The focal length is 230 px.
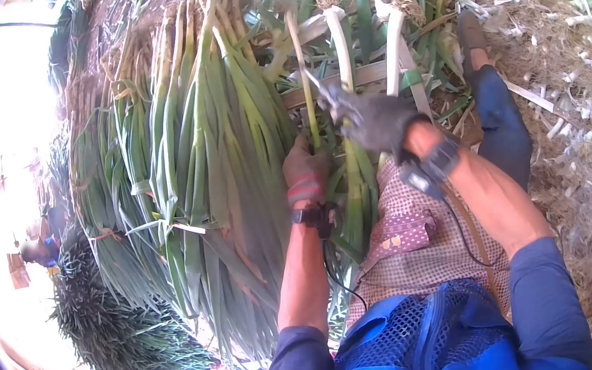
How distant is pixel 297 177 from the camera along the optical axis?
39.2 centimetres

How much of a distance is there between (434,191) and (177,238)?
1.412ft

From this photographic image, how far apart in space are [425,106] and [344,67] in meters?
0.184

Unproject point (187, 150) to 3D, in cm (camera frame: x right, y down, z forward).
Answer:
(-19.0, -5.9, 36.5)

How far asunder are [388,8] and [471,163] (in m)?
0.258

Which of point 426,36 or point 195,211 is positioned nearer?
point 195,211

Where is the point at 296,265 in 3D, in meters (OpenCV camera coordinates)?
(0.000, 0.127, 0.343)

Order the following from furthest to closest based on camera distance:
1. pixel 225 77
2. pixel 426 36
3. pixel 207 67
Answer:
1. pixel 426 36
2. pixel 225 77
3. pixel 207 67

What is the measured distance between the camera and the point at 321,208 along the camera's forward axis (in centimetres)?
39.7

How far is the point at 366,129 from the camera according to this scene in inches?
11.43

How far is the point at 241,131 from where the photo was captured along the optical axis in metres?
0.421

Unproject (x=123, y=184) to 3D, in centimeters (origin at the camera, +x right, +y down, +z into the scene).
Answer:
(-49.0, 0.5, 51.6)

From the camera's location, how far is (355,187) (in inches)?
17.72

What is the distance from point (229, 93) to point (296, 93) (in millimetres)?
141

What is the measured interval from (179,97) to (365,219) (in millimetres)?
465

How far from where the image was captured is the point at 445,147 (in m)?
0.220

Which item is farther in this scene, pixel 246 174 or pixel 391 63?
pixel 246 174

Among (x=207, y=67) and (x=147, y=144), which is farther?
(x=147, y=144)

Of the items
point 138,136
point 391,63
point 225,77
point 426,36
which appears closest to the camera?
point 391,63

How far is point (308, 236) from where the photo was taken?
361 mm

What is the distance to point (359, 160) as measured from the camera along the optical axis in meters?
0.432

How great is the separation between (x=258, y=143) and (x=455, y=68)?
2.074ft

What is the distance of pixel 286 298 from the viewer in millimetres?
321
